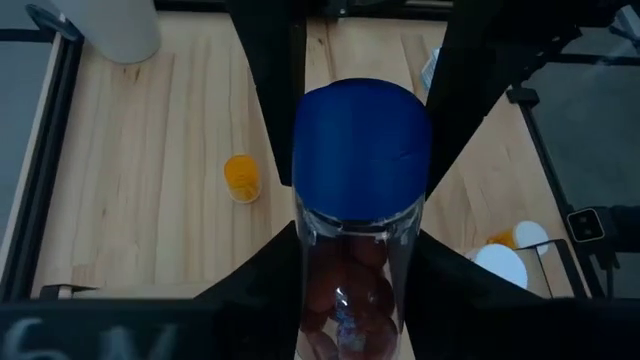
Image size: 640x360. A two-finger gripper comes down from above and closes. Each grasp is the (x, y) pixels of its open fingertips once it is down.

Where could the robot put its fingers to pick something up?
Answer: [[219, 184], [266, 173]]

